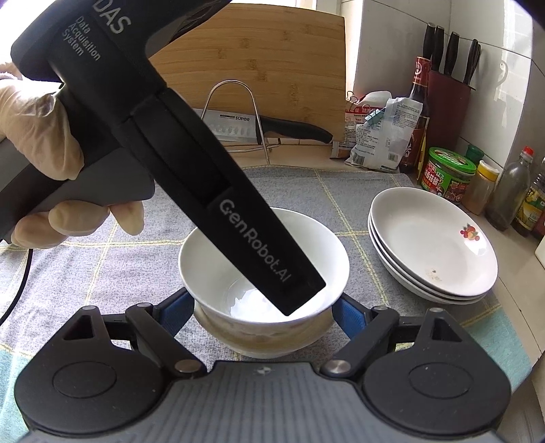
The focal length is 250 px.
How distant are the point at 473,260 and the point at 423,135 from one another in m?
0.270

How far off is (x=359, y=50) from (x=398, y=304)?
479 mm

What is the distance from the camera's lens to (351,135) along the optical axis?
44.5cm

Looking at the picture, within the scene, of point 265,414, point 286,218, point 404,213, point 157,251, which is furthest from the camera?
point 404,213

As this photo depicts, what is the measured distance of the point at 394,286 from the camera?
0.239 metres

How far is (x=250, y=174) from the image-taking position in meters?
0.398

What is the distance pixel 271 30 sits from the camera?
12.76 inches

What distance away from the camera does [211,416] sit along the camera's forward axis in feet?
0.122

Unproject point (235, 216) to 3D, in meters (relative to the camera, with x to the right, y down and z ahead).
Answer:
(-0.008, -0.005, 0.070)

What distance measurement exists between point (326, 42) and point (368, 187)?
0.889ft

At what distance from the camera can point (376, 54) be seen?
0.394m

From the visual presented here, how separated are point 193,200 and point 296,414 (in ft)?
0.189

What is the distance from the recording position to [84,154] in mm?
77

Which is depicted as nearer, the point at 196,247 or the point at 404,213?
the point at 196,247

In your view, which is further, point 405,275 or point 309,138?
point 309,138

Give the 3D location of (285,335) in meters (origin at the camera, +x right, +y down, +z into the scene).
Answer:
(0.011, 0.053, 0.122)

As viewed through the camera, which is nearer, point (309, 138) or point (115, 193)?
point (115, 193)

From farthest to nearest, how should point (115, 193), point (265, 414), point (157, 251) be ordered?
point (157, 251) > point (115, 193) > point (265, 414)

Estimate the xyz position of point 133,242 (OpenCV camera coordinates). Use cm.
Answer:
(-15.6, 1.1, 27.4)

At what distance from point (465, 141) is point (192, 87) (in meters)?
0.574

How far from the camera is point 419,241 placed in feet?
0.889

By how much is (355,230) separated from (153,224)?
0.256 meters

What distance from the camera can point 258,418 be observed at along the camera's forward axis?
37 millimetres
